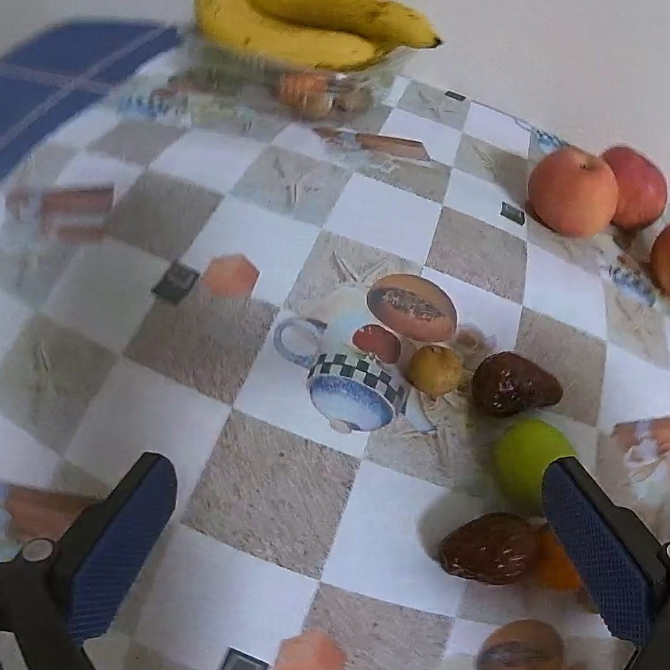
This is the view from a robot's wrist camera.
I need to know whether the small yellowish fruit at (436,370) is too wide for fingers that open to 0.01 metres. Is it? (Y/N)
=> Y.
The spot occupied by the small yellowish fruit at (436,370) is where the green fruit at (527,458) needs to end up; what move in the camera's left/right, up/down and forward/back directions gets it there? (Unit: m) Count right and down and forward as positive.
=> -0.039, -0.039, 0.026
